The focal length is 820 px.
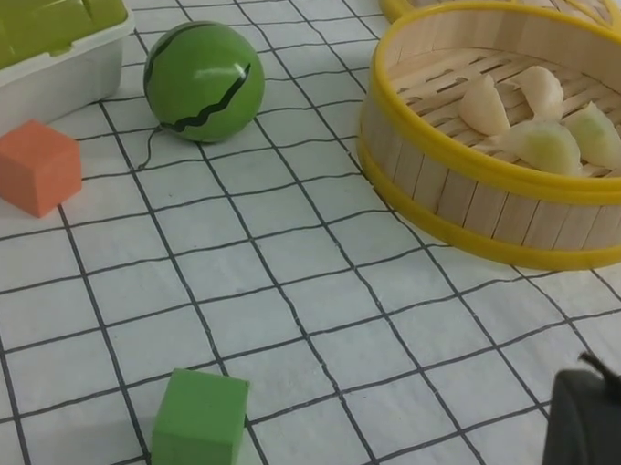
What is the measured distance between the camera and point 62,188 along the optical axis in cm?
47.8

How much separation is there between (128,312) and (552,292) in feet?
0.820

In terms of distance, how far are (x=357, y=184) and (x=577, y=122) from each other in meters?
0.148

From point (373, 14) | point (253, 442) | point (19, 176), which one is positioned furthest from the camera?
point (373, 14)

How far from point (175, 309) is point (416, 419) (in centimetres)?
13.8

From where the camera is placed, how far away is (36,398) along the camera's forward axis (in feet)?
1.267

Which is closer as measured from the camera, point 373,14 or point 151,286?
point 151,286

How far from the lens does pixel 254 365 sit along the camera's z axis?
1.371 ft

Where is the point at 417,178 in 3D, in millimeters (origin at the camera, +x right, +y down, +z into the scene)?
(64, -33, 492)

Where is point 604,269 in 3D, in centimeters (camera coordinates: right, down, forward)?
(18.6, 2.3, 52.1)

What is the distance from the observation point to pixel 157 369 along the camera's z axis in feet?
1.336

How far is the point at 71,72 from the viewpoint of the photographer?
1.706ft

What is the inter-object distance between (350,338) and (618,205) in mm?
176

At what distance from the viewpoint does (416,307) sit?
467mm

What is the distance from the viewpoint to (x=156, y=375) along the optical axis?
0.405m

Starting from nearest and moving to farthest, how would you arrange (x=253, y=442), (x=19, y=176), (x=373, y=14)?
(x=253, y=442) → (x=19, y=176) → (x=373, y=14)

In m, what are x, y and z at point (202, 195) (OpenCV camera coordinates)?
(-0.067, -0.023, 0.511)

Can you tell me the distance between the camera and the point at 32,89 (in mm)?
501

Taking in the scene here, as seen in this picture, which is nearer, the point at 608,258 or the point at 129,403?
the point at 129,403

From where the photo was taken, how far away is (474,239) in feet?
1.622

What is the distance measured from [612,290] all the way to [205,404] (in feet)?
0.916

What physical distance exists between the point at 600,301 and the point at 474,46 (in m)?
0.228

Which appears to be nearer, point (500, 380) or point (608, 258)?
point (500, 380)
